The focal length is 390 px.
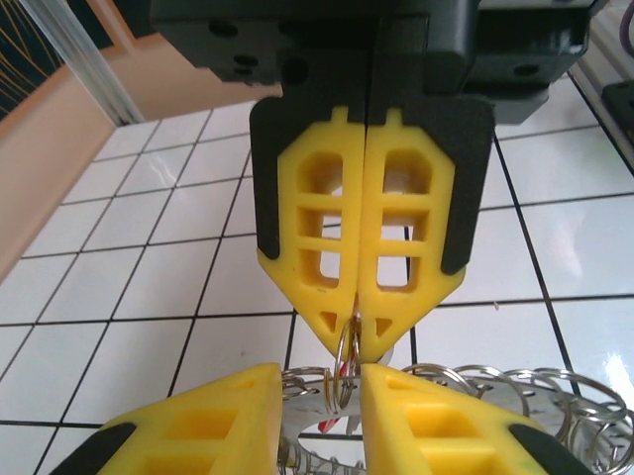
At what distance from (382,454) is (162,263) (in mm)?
409

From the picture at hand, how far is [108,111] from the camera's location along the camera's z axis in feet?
2.421

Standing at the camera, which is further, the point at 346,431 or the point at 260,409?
the point at 346,431

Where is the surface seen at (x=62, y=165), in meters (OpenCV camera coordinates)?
(-0.411, -0.121, 0.633)

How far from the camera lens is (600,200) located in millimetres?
335

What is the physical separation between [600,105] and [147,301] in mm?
519

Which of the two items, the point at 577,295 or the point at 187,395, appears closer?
the point at 187,395

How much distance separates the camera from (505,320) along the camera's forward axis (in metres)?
0.290

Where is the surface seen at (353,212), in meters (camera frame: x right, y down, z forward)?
(0.009, -0.006, 0.092)

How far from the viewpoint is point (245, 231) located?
431mm

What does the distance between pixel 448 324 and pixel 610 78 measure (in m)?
0.362

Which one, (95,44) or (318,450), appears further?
(95,44)

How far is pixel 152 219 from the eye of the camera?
0.491m

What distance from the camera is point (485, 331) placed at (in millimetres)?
289

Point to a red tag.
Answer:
(323,427)

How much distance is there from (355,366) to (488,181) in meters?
0.332

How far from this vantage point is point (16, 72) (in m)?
0.578

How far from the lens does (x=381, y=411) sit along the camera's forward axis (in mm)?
69
